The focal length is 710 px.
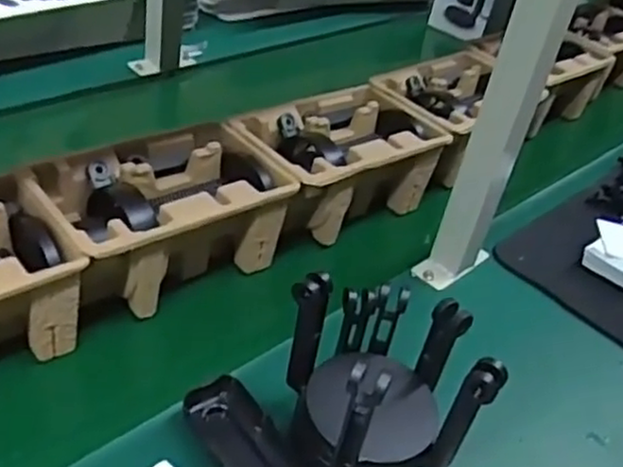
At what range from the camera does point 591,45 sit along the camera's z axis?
1.15 metres

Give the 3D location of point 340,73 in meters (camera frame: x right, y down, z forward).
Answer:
(0.058, -0.321, 1.417)

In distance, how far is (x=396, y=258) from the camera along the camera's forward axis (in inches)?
33.40

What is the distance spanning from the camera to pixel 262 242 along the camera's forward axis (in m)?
0.71

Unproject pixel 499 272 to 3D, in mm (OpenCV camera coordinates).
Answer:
(207, 43, 782)

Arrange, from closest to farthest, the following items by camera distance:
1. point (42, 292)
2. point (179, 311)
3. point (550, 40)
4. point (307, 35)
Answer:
point (42, 292) → point (550, 40) → point (179, 311) → point (307, 35)

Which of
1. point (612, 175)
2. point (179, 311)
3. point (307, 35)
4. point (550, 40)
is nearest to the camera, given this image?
point (550, 40)

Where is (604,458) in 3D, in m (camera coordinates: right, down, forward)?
(0.251, 0.193, 0.610)

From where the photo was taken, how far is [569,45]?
1156mm

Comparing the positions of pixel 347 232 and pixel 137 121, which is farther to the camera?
pixel 137 121

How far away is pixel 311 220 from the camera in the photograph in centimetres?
76.8

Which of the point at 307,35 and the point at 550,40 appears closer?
the point at 550,40

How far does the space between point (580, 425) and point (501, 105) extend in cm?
30.0

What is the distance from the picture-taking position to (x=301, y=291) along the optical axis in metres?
0.51

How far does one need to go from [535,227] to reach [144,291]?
46.5 centimetres

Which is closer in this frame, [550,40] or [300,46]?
[550,40]

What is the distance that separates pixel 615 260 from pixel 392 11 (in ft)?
2.55

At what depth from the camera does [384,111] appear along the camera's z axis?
0.86m

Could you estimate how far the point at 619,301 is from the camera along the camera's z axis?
2.601ft

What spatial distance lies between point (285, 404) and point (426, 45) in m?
1.03

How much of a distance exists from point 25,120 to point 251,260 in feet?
1.92

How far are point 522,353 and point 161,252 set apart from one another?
14.40 inches

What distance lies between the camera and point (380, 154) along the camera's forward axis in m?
0.75
